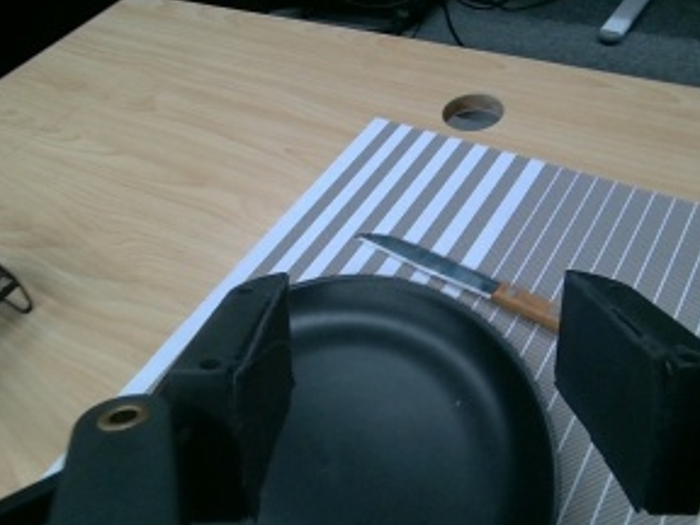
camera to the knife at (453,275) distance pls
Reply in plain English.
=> Along the camera's viewing axis, the knife at (453,275) is 32.7 cm out.
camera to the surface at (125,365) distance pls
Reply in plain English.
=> Along the camera's viewing axis, the surface at (125,365) is 34.5 cm out.
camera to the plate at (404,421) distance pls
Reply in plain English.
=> Along the camera's viewing axis, the plate at (404,421) is 27.4 cm out.
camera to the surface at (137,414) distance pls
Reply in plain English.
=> Along the camera's viewing axis, the surface at (137,414) is 6.5 cm out.
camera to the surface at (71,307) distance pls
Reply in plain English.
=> Along the camera's viewing axis, the surface at (71,307) is 38.7 cm out.
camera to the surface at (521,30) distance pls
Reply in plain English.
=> Along the camera's viewing axis, the surface at (521,30) is 166.4 cm out.
